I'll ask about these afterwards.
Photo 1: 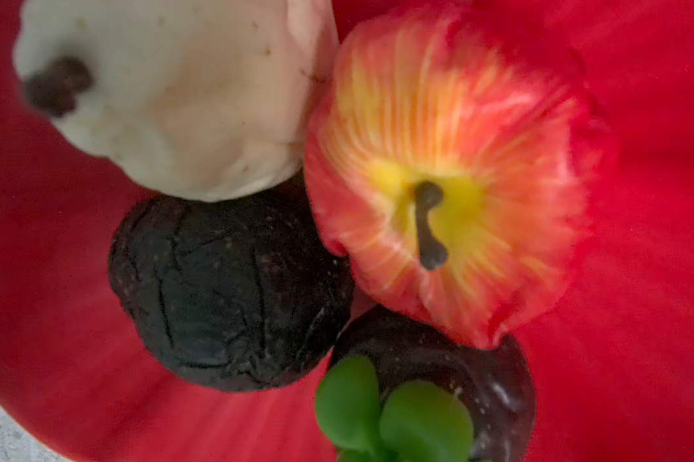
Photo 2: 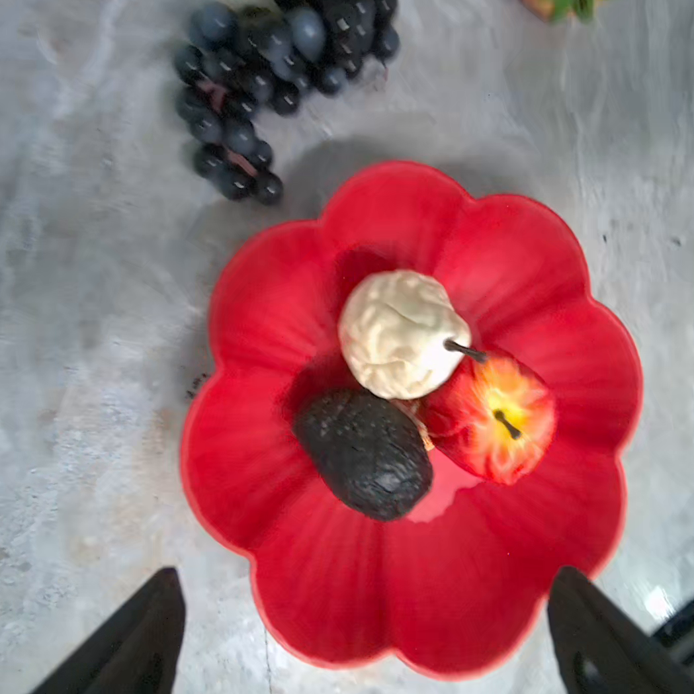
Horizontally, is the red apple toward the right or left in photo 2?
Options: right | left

right

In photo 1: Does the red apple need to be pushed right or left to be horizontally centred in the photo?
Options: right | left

left

